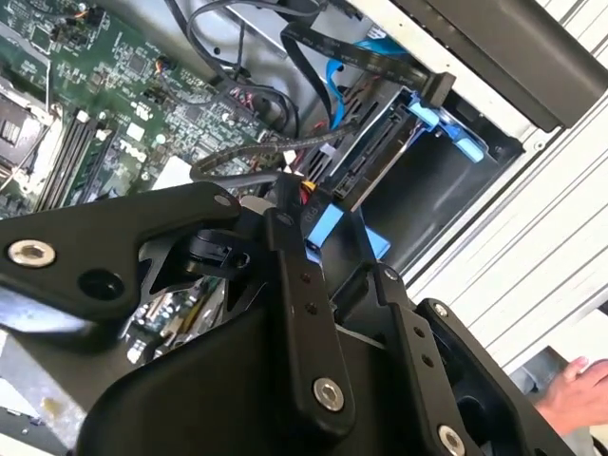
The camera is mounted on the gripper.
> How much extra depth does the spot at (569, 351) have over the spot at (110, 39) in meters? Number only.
0.267
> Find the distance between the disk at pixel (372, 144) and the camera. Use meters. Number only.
0.205
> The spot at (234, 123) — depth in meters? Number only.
0.328
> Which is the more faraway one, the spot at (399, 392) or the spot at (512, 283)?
spot at (512, 283)
